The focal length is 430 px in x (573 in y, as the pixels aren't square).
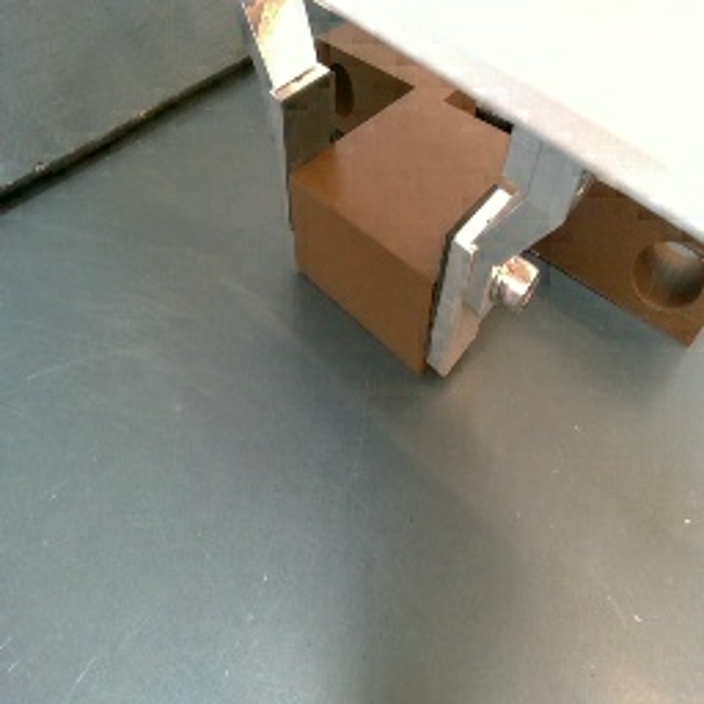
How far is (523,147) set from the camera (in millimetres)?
94

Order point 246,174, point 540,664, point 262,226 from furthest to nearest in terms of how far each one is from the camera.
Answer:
point 246,174, point 262,226, point 540,664

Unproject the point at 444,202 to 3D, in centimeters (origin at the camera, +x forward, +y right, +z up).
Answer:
(14.9, 3.5, 4.0)

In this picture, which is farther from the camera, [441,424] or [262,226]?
[262,226]

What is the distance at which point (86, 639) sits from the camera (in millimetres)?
98

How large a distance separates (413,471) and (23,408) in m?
0.12

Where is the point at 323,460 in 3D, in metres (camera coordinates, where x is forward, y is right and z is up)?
(0.122, -0.006, -0.022)

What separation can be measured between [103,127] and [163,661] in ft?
0.64

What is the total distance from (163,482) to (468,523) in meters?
0.08

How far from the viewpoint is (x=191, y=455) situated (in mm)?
124

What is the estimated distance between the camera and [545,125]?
0.07 meters

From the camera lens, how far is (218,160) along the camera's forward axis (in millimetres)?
211

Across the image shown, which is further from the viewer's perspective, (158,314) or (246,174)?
(246,174)

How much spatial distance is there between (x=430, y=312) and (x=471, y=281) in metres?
0.02

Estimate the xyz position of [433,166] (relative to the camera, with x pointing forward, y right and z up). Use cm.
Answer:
(16.1, 3.3, 5.3)

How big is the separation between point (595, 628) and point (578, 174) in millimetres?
77

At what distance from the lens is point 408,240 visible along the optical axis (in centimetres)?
13.8

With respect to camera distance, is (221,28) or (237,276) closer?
(237,276)

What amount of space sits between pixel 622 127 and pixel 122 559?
0.12 m

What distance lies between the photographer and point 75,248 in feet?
0.57

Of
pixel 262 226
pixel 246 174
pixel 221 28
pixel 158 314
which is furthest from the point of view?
pixel 221 28

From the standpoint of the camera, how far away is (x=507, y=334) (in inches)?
5.82

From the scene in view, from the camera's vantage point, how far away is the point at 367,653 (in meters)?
0.10
